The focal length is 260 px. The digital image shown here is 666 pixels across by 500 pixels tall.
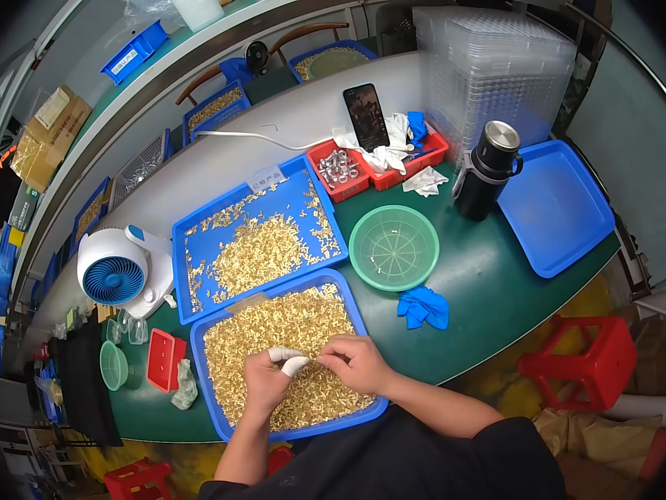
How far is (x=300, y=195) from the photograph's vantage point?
59.1 centimetres

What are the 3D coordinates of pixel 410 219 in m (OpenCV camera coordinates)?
(0.152, -0.060, 0.484)

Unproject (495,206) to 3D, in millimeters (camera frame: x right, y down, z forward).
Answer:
(344, -93, 458)

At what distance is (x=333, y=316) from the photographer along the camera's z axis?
469 millimetres

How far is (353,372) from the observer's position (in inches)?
13.52

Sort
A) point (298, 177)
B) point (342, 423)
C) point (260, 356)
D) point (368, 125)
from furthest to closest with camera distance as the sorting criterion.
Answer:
point (298, 177)
point (368, 125)
point (342, 423)
point (260, 356)

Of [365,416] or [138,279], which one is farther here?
[138,279]

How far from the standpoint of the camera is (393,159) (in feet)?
1.65

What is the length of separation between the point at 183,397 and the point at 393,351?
0.49 m

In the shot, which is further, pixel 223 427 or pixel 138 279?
pixel 138 279

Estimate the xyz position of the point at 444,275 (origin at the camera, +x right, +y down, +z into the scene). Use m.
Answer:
(0.221, 0.050, 0.470)

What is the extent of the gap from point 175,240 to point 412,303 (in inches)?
23.83

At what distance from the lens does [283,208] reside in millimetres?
590

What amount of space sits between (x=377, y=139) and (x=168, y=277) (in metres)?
0.62

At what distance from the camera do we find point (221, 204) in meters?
0.63

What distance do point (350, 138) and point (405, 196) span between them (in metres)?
0.18

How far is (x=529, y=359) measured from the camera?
0.90 m

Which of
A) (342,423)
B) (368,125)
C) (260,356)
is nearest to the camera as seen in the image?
(260,356)

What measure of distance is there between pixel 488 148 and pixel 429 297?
28.0 cm

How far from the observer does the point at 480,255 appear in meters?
0.46

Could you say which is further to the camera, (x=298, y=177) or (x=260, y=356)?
(x=298, y=177)

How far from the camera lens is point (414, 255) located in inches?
19.34

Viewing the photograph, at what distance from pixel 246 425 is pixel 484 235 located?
1.885 ft
